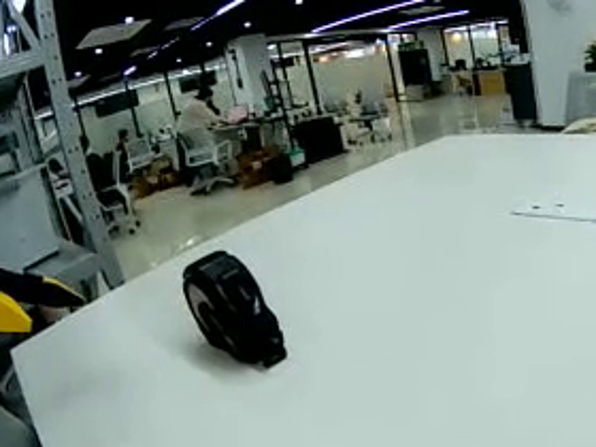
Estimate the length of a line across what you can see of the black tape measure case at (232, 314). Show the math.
Actual size ≈ 10.2 cm
Opposite edges: (202, 257), (259, 364)
Size in pixels = √((259 - 202)² + (364 - 257)²) = 121 px
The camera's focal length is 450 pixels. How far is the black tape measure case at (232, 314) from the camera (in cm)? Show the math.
Distance from the camera = focal length × actual size / size in pixels = 450 × 10.2 / 121 = 37.9 cm
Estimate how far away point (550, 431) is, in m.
0.23
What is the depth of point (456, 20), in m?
5.28
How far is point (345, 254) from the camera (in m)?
0.55
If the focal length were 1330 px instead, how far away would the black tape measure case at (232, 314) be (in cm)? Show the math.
Distance from the camera = focal length × actual size / size in pixels = 1330 × 10.2 / 121 = 112.1 cm
